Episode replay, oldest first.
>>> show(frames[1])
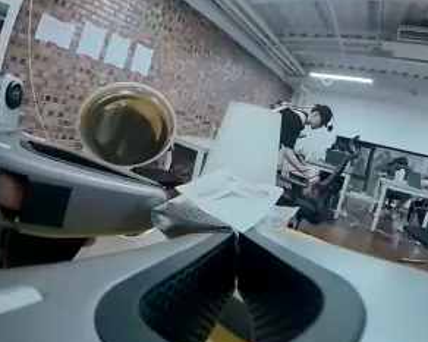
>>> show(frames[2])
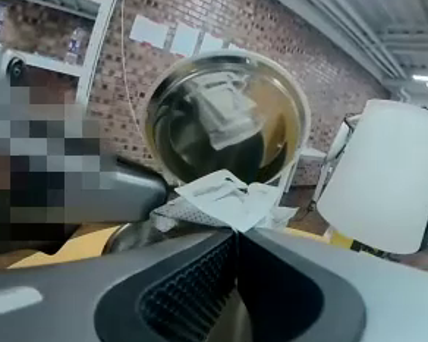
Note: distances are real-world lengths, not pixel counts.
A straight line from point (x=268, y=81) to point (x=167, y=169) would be 0.1 m long.
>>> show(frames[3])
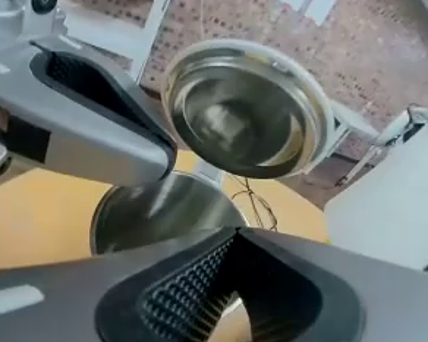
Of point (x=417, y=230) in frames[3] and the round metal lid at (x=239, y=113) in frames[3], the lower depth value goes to the round metal lid at (x=239, y=113) in frames[3].
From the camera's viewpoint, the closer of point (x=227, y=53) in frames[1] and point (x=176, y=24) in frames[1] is point (x=176, y=24) in frames[1].
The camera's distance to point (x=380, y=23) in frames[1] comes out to 2.1 m.
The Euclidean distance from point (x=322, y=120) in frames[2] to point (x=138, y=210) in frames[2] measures 3.5 m.
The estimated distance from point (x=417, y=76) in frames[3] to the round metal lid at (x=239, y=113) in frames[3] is 3.7 m.
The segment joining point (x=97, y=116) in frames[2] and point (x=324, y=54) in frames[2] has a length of 3.0 m.
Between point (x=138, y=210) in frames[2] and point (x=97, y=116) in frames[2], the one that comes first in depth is point (x=138, y=210) in frames[2].
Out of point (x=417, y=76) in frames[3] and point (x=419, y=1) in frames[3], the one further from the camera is point (x=417, y=76) in frames[3].
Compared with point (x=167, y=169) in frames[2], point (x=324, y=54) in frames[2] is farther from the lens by 2.5 m.
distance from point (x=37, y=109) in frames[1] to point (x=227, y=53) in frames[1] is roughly 2.6 m
